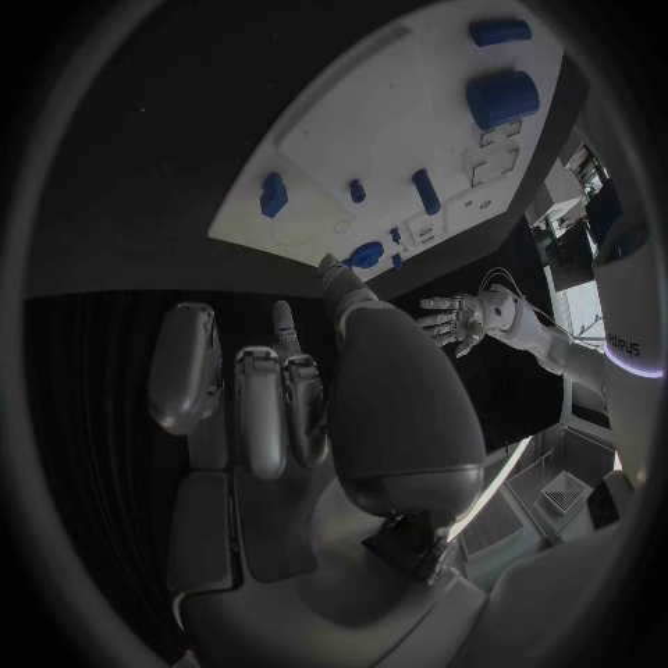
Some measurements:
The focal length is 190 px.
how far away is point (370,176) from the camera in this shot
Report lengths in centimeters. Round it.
15 cm
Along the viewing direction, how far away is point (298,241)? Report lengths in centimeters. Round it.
24 cm
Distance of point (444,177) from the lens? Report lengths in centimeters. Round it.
18 cm
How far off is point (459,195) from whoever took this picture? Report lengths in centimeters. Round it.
21 cm
